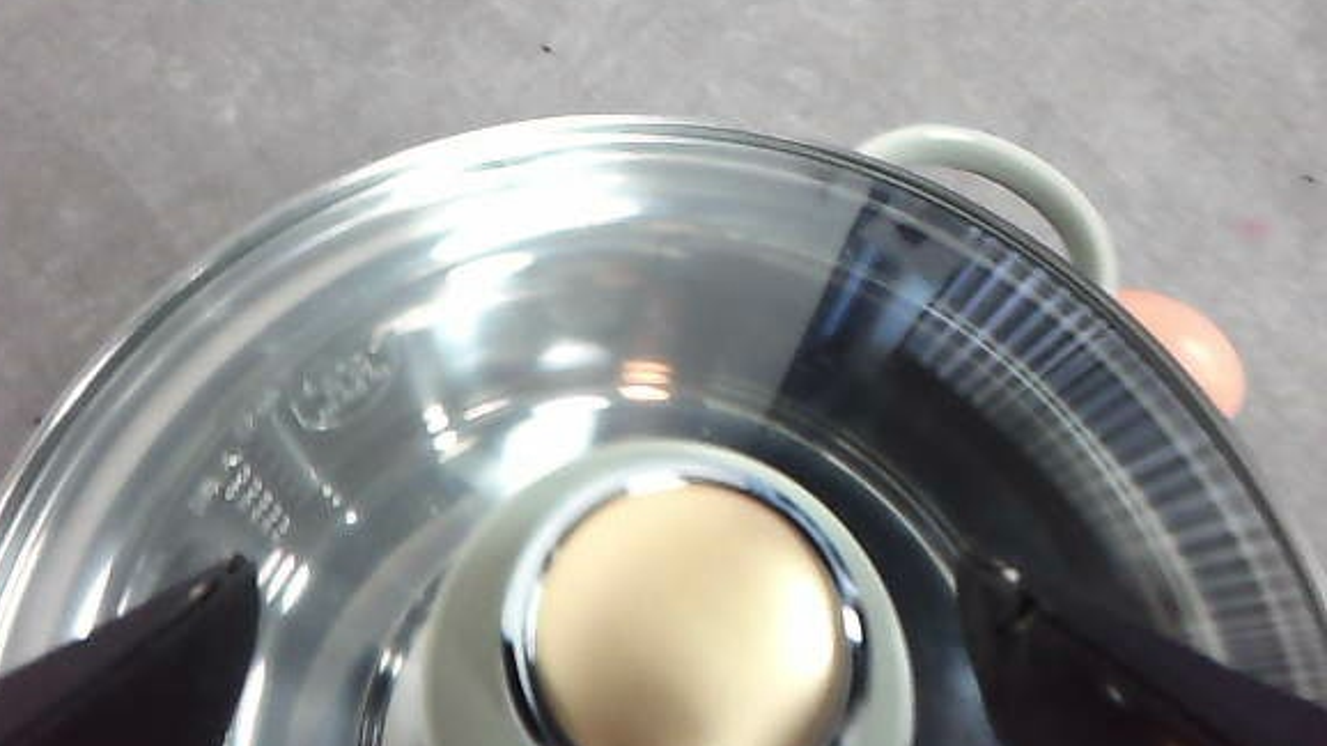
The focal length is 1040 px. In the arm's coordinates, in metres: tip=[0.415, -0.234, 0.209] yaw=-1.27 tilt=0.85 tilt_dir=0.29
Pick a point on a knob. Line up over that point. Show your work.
Knob: pixel (687, 669)
Spot straight below the gripper: (608, 586)
Gap right in the image: about 0.009 m
Gap up in the image: about -0.010 m
Image right, in the arm's axes = (cos(yaw), sin(yaw)) = (cos(-1.27), sin(-1.27)) = (0.296, -0.955)
Image up, in the arm's axes = (-sin(yaw), cos(yaw)) = (0.955, 0.296)
Move = gap right * image right + gap up * image up = 0.009 * (0.296, -0.955) + (-0.010) * (0.955, 0.296) = (-0.007, -0.012) m
New position = tip + move = (0.415, -0.234) + (-0.007, -0.012) = (0.408, -0.246) m
Length of the move = sqrt((-0.007)^2 + (-0.012)^2) = 0.014 m
Already lined up (within 0.02 m)? 0.014 < 0.02, so yes
